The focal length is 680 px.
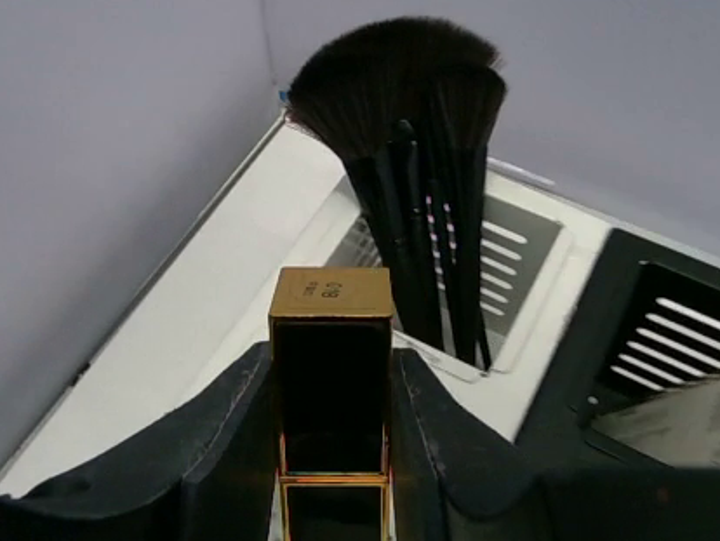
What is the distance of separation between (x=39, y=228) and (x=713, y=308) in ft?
1.04

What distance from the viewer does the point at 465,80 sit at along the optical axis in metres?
0.26

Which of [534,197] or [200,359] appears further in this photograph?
[200,359]

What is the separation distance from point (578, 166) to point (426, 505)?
399 mm

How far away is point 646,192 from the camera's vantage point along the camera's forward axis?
1.381 feet

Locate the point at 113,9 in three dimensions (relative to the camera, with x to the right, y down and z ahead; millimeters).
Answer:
(-123, -130, 339)

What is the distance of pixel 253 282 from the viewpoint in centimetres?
41.5

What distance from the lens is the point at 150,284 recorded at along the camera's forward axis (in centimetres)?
42.0

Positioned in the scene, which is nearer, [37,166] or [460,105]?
[460,105]

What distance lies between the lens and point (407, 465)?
3.46 inches

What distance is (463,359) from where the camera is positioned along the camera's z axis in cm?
30.5

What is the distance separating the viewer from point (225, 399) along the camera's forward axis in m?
0.11

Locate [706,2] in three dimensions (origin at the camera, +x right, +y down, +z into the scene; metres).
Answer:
(0.160, -0.124, 0.312)

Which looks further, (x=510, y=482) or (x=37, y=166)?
(x=37, y=166)

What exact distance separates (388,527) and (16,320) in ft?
0.95

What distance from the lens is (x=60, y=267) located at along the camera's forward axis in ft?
1.24

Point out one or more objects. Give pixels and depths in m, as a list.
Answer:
- white slatted bin [517, 260]: 0.299 m
- black-and-gold lipstick [331, 378]: 0.134 m

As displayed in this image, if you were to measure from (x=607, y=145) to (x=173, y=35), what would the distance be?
26.2 centimetres
